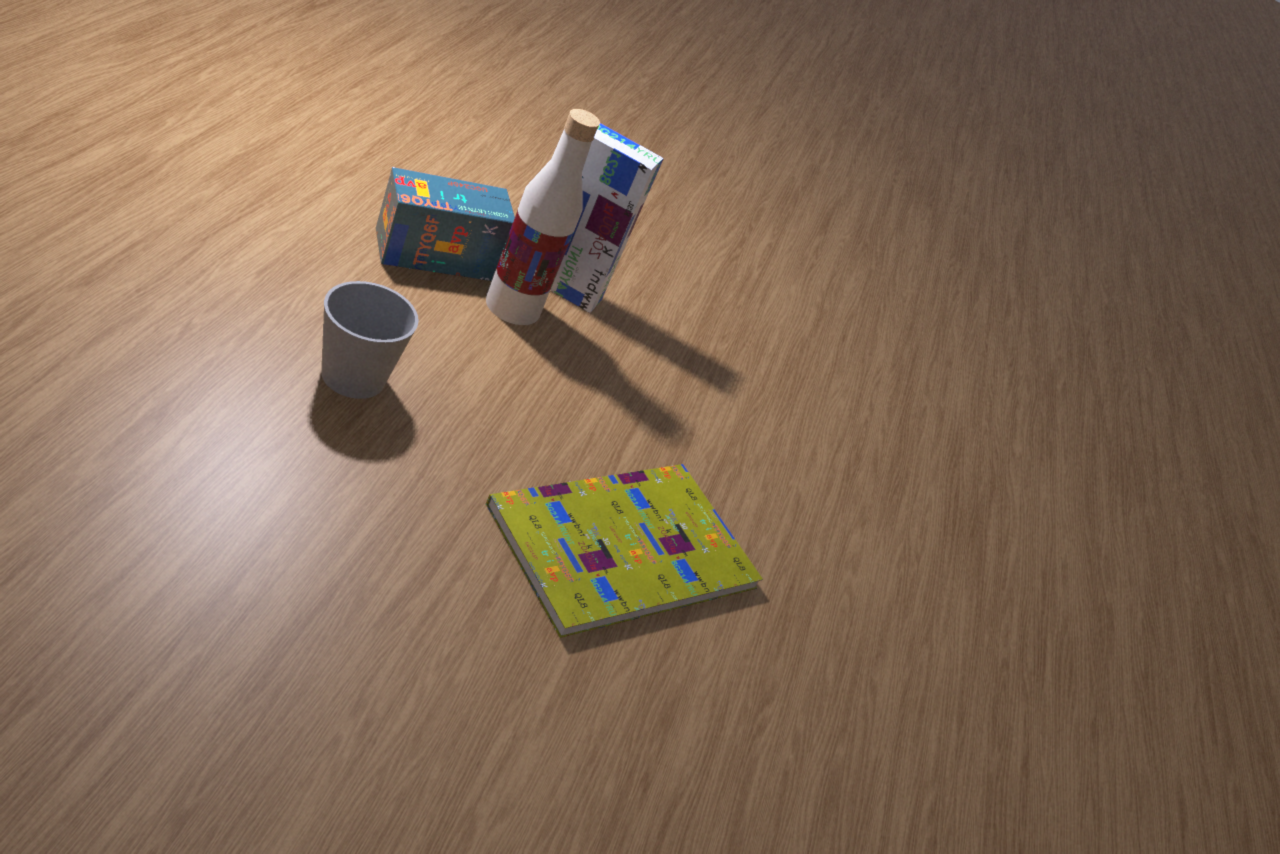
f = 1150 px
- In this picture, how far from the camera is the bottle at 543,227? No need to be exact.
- Roughly 113cm.
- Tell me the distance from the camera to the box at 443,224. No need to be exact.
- 118cm, roughly.
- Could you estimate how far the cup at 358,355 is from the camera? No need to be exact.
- 99cm.
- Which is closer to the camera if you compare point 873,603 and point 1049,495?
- Point 873,603, it seems.
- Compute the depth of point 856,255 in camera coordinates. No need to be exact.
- The depth is 161cm.
